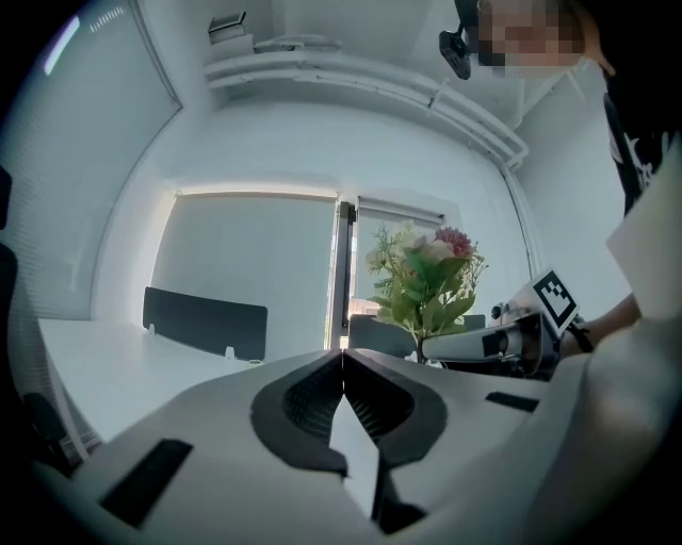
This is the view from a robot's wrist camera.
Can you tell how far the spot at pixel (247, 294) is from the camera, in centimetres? ~79 centimetres
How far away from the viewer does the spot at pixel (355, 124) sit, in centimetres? ~102 centimetres
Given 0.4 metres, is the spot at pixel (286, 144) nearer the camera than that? no
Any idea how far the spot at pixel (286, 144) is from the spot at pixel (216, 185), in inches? ~22 inches
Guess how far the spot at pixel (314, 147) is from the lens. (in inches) ~36 inches
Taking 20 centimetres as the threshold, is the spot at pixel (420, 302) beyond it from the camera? no
